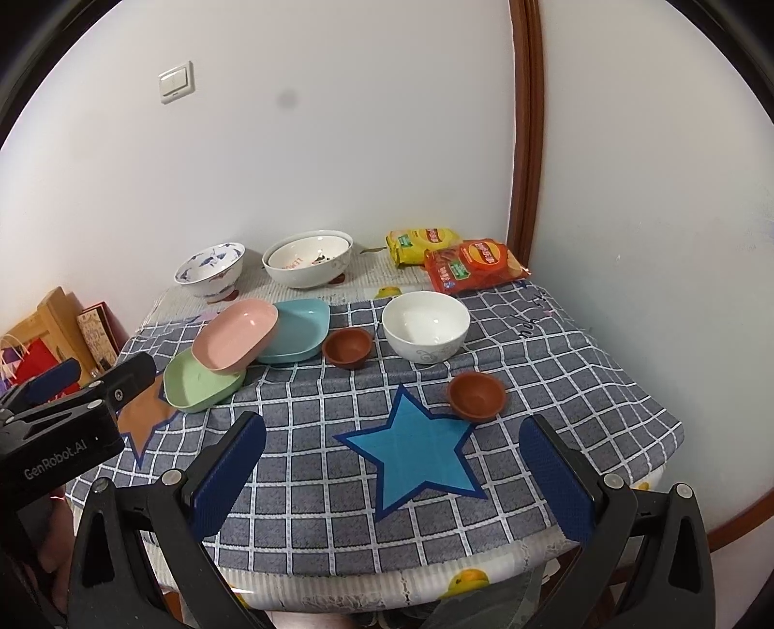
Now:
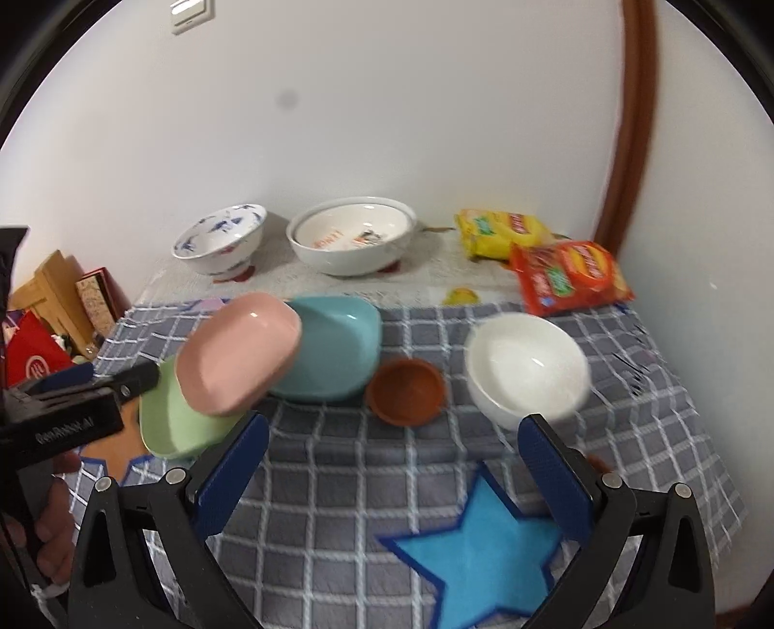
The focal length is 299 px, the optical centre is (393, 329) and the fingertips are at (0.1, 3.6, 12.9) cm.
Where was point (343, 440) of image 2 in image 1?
[309, 381]
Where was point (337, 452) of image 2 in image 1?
[305, 386]
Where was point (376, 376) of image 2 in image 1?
[327, 340]
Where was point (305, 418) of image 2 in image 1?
[283, 373]
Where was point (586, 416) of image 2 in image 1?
[478, 351]
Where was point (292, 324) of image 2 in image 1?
[273, 314]
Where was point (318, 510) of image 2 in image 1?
[294, 426]
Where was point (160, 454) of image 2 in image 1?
[180, 407]
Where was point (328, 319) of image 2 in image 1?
[294, 315]
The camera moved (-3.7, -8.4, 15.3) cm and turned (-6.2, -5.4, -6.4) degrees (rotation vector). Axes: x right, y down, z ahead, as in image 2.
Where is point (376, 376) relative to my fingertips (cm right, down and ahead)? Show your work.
Same point in image 1: (327, 340)
Lens distortion: small
Without the rotation = (327, 340) rotated by (6.2, 5.4, 6.4) degrees = (357, 302)
Shift in y = 302 − 376 = -74 px
Pixels from centre = 302 − 329 = -27 px
Depth = (focal length × move down − pixels from centre × move ahead) / shift = (299 × (-8.4) − (-27) × 15.3) / (-74) = (-2511.6 − (-413.1)) / (-74) = -2098.5 / (-74) = 28.4 cm
Right of the camera = (x − centre x) × depth / focal length = (376 − 393) × 28.4 / 299 = -1.6 cm
Down from the camera = (y − centre y) × depth / focal length = (376 − 329) × 28.4 / 299 = 4.5 cm
From the fingertips = (right, down, depth) − fingertips = (-1.6, 4.5, 28.4) − (0.1, 3.6, 12.9) = (-1.7, 0.9, 15.5) cm
Between the fingers? no
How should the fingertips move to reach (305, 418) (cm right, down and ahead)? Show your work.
Same point in image 1: (283, 373)
Lens distortion: small
Without the rotation = (283, 373) rotated by (6.2, 5.4, 6.4) degrees = (312, 329)
Shift in y = 329 − 418 = -89 px
Pixels from centre = 329 − 329 = 0 px
Depth = (focal length × move down − pixels from centre × move ahead) / shift = (299 × (-8.4) − 0 × 15.3) / (-89) = (-2511.6 − 0) / (-89) = -2511.6 / (-89) = 28.2 cm
Right of the camera ≈ -8.8 cm
Down from the camera ≈ 8.9 cm
From the fingertips = (right, down, depth) − fingertips = (-8.8, 8.9, 28.2) − (0.1, 3.6, 12.9) = (-8.9, 5.3, 15.3) cm
Between the fingers? no
